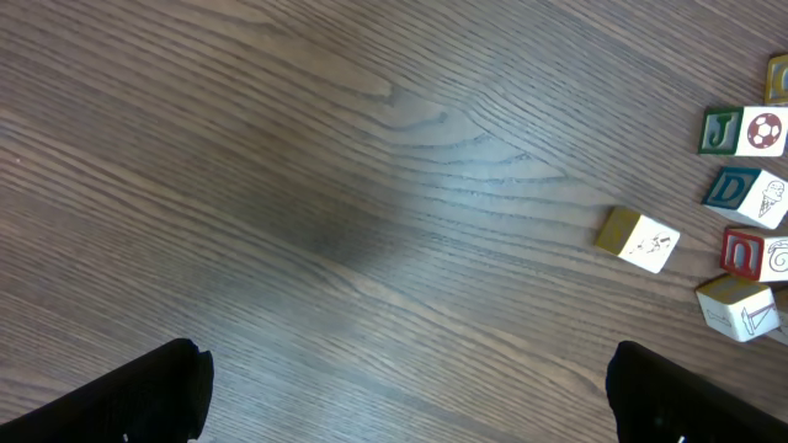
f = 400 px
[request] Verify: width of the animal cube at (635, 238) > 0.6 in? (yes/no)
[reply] Yes
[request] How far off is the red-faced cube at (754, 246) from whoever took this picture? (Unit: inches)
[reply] 10.4 in
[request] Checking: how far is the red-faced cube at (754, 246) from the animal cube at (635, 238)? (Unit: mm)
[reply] 90 mm
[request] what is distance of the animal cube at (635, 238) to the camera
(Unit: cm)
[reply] 25.0 cm
